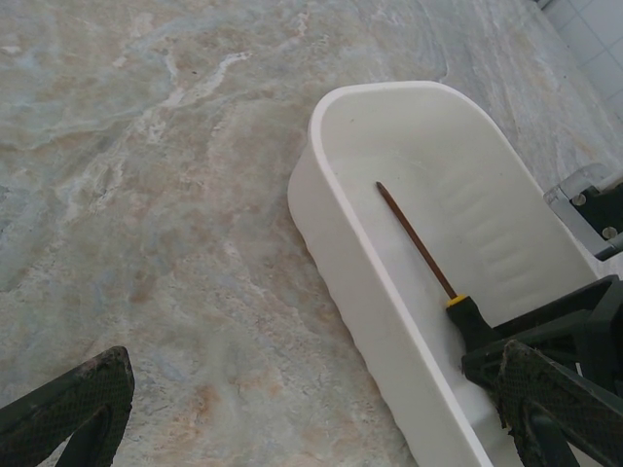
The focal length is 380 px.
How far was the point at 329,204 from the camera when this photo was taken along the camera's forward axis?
187mm

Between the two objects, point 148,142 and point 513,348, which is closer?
point 513,348

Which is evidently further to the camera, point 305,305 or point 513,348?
point 305,305

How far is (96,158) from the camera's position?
0.206m

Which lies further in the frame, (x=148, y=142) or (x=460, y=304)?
(x=460, y=304)

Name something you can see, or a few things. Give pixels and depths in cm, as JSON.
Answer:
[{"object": "bare table", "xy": [147, 195], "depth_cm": 20.9}]

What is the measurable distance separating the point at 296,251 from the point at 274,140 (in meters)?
0.083

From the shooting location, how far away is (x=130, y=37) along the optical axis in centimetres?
25.0

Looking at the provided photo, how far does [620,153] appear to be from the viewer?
52.7 cm

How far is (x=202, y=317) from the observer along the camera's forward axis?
0.194 metres

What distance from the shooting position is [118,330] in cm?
17.5

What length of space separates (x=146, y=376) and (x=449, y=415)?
0.134 m

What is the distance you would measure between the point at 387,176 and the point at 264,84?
11.6cm

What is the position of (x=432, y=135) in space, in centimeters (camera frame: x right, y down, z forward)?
(9.3, -7.6, 28.8)

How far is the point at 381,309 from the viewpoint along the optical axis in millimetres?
178

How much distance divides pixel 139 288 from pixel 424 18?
1.440ft

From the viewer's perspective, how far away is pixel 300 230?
0.754 feet

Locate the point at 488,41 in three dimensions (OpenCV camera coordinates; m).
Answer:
(0.233, -0.255, 0.495)
